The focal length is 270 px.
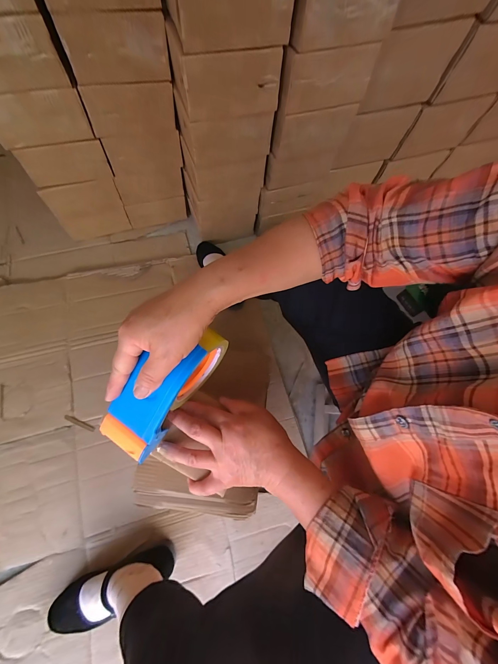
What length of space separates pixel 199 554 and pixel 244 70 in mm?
969

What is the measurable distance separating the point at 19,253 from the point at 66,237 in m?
0.146

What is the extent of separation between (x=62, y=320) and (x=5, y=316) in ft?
0.522

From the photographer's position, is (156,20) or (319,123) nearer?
(156,20)

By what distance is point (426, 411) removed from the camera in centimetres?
22.7

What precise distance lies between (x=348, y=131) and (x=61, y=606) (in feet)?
4.177

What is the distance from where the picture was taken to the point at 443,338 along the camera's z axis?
232mm

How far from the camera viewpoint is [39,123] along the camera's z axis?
556 mm

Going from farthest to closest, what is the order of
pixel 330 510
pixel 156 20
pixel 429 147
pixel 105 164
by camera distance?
pixel 429 147, pixel 105 164, pixel 156 20, pixel 330 510

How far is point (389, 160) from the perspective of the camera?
0.894m

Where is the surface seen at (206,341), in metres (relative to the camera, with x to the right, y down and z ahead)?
(-0.048, 0.011, 0.303)

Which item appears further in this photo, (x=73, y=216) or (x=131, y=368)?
(x=73, y=216)

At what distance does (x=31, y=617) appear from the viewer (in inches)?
21.35

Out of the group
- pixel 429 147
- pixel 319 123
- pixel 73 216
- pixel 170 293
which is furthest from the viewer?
pixel 429 147

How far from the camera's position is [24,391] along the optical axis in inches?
26.30

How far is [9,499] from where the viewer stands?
1.957ft

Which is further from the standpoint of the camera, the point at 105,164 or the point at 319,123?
the point at 105,164

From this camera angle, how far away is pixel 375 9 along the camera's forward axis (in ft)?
1.605

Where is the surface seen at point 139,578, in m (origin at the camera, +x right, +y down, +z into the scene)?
(-0.198, 0.447, 0.482)

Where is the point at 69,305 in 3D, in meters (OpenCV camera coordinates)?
(-0.506, -0.073, 0.750)

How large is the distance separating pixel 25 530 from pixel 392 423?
31.04 inches

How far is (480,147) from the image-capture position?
1.018 metres

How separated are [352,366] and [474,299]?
22.5 centimetres
